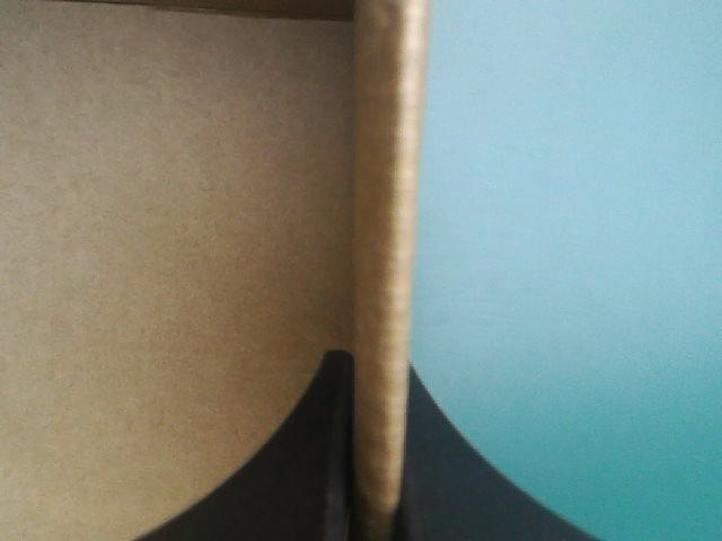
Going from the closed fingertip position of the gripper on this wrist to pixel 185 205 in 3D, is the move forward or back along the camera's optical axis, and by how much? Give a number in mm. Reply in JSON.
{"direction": "forward", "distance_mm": 30}

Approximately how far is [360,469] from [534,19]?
0.194m

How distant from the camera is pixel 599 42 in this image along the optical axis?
219 millimetres

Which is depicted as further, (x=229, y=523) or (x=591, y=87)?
(x=591, y=87)

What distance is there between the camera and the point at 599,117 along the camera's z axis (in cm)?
22.3

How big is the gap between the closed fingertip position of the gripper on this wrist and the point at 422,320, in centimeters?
10.2

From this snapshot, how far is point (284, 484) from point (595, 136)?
199mm

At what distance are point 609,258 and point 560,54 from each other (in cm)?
8.4

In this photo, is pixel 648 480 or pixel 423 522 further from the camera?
pixel 648 480

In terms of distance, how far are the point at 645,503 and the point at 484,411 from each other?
86 millimetres

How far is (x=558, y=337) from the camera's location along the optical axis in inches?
9.03

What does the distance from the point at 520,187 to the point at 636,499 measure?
145mm

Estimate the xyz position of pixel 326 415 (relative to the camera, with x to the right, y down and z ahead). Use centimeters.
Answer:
(-0.5, 2.8, 9.0)

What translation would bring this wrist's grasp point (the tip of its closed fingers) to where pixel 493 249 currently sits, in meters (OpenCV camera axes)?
(0.052, -0.030, 0.100)

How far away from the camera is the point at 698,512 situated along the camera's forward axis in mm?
247

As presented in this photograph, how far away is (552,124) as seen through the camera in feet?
0.725

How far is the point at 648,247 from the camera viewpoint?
0.760 ft

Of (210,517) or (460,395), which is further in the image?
(460,395)

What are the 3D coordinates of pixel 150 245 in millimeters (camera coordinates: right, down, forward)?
(-58, 0, 155)

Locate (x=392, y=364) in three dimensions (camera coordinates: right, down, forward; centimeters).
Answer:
(0.4, 1.4, 6.5)

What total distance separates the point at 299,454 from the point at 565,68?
0.194 meters

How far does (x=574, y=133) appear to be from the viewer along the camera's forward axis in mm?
223

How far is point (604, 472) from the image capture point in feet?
0.781

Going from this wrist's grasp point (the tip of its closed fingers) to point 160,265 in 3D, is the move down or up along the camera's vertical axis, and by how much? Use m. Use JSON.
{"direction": "up", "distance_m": 0.026}

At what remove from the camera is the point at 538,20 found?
215 mm
